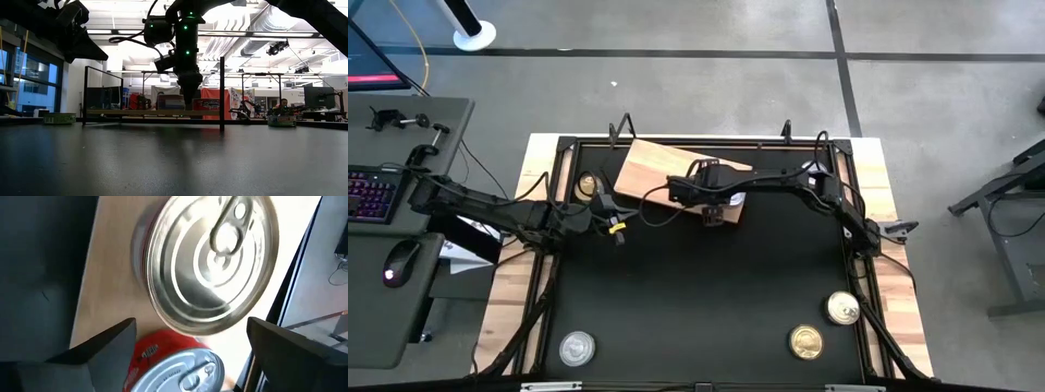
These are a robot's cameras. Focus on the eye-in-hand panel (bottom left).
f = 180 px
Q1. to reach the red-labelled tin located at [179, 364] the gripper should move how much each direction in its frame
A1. 0.9 centimeters left / 4.6 centimeters down / 1.6 centimeters forward

